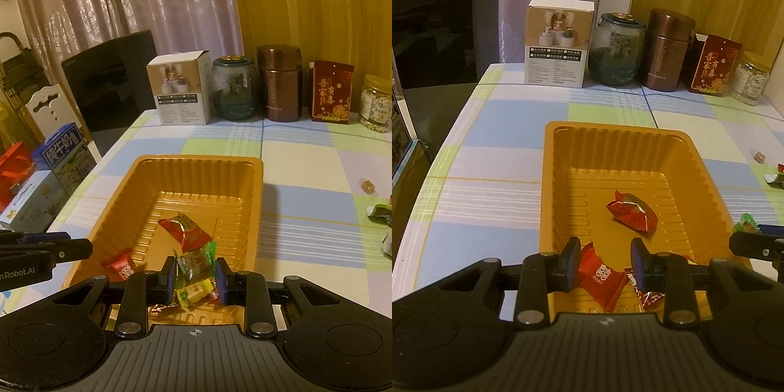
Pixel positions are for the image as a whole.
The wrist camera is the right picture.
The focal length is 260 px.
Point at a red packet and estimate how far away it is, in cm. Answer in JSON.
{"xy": [629, 212], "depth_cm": 30.7}
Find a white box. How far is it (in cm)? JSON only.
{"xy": [558, 46], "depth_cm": 47.4}
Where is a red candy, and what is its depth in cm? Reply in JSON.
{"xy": [601, 274], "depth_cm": 24.4}
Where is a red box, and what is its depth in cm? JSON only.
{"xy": [715, 65], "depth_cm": 57.1}
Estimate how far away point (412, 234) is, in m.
0.257
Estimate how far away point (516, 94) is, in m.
0.500
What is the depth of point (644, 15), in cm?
55.1
